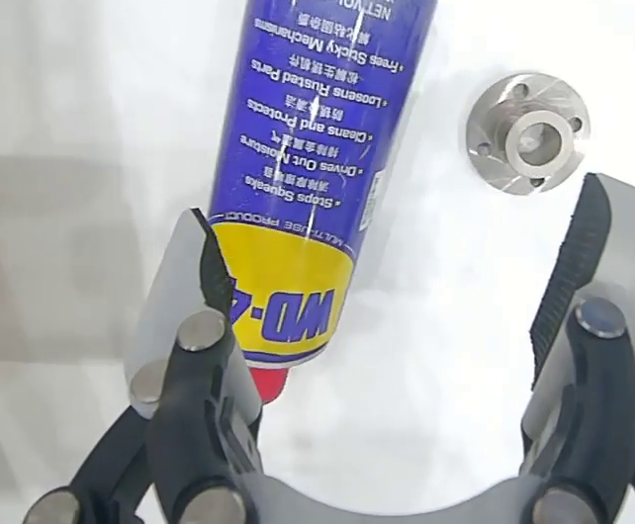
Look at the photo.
The direct distance between the small metal flange at pixel (528,136) and the surface at (305,40) works out to 107 mm.
From the lens, the small metal flange at pixel (528,136) is about 192 mm away.
The surface at (340,205) sits 179 mm from the camera.
Out of the surface at (71,246) and the surface at (166,291), the one further from the camera is the surface at (71,246).
The 3D distance between the surface at (598,222) and the surface at (71,246) comes to 265 mm.
